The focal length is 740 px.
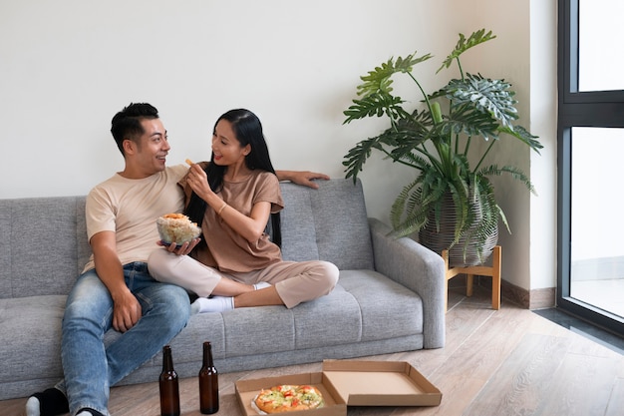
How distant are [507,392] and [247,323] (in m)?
1.03

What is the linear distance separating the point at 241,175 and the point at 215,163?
0.13 metres

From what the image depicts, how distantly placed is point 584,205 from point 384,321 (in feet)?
4.28

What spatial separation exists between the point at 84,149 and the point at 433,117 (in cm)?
172

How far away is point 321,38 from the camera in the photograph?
152 inches

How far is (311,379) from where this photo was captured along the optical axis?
272 cm

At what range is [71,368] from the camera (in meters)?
2.53

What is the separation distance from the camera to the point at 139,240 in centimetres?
315

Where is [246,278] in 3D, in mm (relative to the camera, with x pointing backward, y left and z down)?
(-3203, 285, 308)

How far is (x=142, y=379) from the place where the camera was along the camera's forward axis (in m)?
2.85

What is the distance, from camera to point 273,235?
3.46m

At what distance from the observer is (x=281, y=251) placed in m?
3.53

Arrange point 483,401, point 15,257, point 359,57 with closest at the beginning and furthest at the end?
1. point 483,401
2. point 15,257
3. point 359,57

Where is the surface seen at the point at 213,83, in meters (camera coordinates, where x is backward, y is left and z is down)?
(-3.72, 0.50, -0.63)

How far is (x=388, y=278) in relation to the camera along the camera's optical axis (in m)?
3.47

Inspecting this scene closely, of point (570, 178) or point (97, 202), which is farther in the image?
point (570, 178)

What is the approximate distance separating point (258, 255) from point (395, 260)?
67 centimetres

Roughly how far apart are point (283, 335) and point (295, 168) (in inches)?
46.8

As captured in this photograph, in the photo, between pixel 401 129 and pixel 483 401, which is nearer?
pixel 483 401

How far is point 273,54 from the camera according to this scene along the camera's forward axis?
3.79m

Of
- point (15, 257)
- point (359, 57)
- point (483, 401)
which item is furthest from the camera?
point (359, 57)

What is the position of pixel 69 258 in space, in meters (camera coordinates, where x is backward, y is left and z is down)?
(-3.27, 1.08, 0.23)
